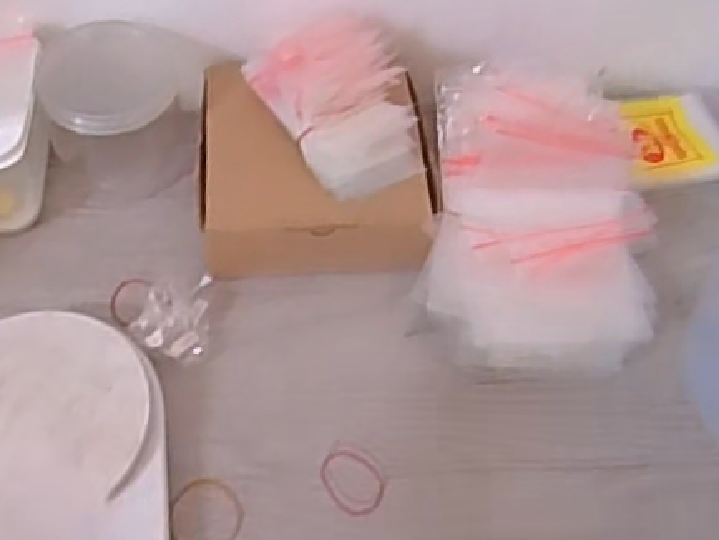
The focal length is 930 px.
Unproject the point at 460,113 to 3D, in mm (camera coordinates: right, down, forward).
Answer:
(68, -109, 630)

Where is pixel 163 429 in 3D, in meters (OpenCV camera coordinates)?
(-0.118, 0.092, 0.563)

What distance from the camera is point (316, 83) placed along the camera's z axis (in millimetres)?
624

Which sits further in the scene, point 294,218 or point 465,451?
point 294,218

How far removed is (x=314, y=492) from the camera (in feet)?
1.884

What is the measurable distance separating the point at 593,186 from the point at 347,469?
24.8 centimetres

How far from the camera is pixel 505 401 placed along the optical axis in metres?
0.603

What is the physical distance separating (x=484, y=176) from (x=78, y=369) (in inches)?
11.45

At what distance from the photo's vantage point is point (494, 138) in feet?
2.061

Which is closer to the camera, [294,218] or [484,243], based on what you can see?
[484,243]

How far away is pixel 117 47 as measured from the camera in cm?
67.0

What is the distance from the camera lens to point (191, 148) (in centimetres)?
68.8

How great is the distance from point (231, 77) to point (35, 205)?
17.2cm

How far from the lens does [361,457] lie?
59.2 centimetres

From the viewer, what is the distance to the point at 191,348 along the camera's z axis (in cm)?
60.3

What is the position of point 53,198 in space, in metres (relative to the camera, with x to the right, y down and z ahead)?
(-0.228, -0.055, 0.675)

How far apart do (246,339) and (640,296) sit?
0.258 meters

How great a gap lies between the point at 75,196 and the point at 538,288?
342 mm

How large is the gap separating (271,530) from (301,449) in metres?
0.053

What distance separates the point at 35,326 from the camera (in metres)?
0.574
